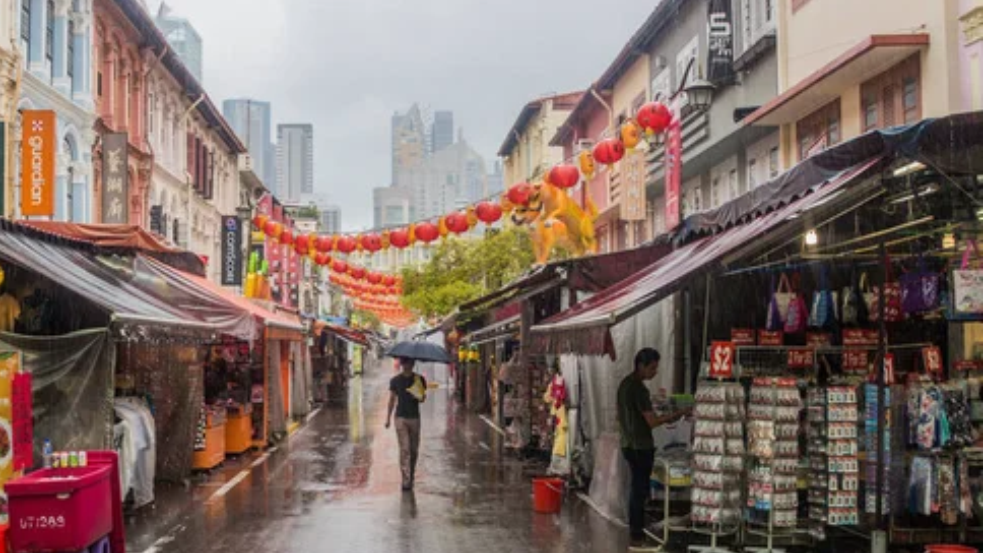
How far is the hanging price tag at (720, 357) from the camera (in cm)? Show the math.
Edge pixels: (721, 340), (721, 378)
Real size ≈ 35.8 cm
Size in the image = 378 - 340 = 38 px
Focal length ≈ 1000 px
Depth = focal length * real size / size in the image = 1000 * 35.8 / 38 = 942.1 cm
